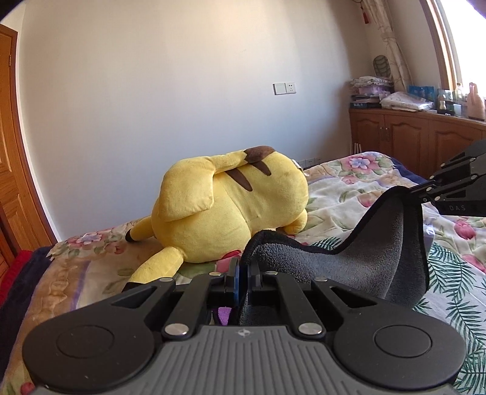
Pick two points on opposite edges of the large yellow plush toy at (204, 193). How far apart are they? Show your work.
Actual size ≈ 22.4 cm
Opposite edges: (192, 157), (226, 255)
Size in the image = √((226 − 192)² + (255 − 157)²) = 104 px
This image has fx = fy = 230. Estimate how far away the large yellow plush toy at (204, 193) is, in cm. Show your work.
Depth = focal length × actual size / size in the image = 230 × 22.4 / 104 = 49.5 cm
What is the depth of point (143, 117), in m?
1.23
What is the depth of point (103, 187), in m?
1.29
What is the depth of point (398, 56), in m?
1.10
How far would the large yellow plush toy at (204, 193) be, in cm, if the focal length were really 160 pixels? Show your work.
Depth = focal length × actual size / size in the image = 160 × 22.4 / 104 = 34.5 cm
